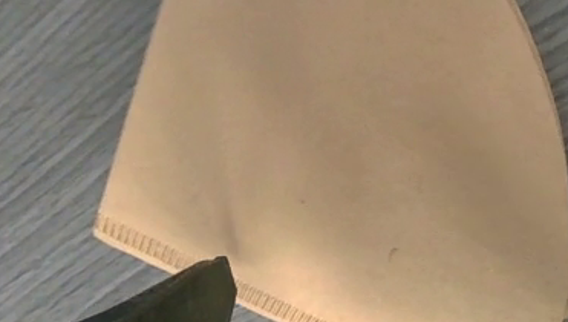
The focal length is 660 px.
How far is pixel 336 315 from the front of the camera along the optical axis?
166mm

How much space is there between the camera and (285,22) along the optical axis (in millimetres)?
139

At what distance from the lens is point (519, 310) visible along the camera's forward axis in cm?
14.6

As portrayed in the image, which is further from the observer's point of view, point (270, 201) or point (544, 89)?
point (270, 201)

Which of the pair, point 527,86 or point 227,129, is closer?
point 527,86

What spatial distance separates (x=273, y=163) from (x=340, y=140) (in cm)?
1.7

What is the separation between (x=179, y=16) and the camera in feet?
0.480

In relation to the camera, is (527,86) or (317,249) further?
(317,249)

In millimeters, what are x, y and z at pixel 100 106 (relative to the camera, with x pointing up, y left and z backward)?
(12, 40, -163)

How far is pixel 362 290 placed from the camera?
160 mm

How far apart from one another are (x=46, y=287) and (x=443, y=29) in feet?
0.419

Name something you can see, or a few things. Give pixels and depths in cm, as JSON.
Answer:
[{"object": "brown paper coffee filter", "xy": [360, 98], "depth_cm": 14.1}]

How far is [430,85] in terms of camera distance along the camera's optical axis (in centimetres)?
13.4

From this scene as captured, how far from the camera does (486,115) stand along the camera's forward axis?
0.435ft

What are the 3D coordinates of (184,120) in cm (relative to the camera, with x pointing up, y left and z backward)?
(0.9, 2.1, -15.6)

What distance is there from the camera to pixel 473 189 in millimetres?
140

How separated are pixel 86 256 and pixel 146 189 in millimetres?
30

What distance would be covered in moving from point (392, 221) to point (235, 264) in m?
0.042
